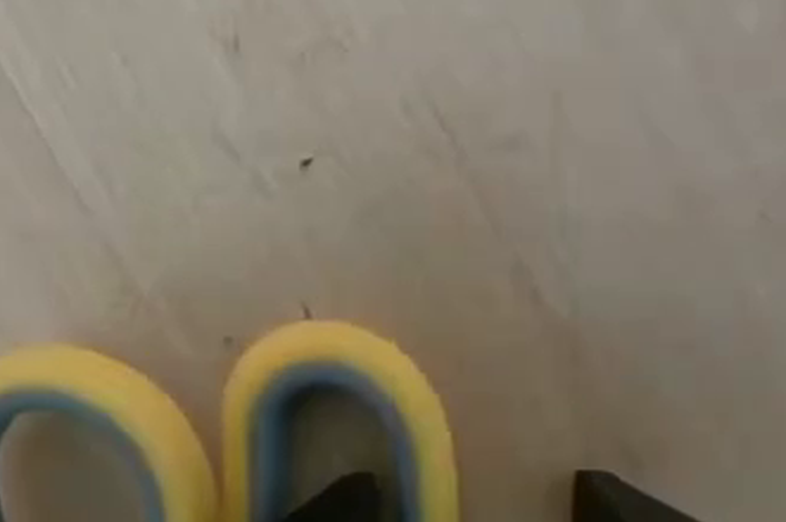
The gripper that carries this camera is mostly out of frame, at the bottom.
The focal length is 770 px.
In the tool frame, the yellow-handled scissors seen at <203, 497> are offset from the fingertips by 3 cm left, 1 cm up and 1 cm back.
